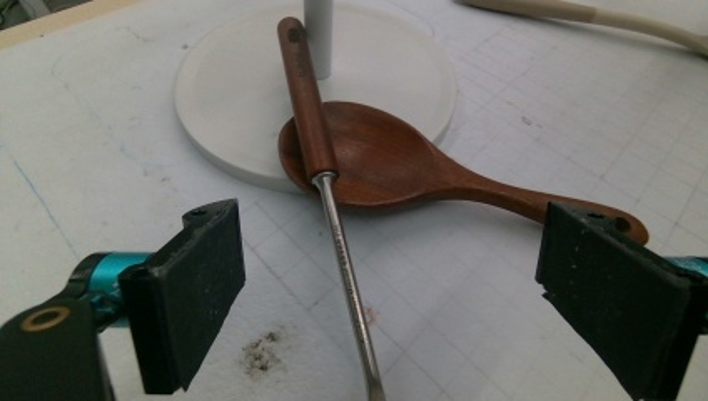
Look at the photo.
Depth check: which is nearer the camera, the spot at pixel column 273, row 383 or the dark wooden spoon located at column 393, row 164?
the spot at pixel column 273, row 383
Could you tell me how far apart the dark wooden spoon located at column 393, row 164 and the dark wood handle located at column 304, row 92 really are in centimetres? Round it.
7 cm
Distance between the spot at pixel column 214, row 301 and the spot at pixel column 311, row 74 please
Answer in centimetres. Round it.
17 cm
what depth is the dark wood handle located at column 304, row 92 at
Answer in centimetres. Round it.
21 cm
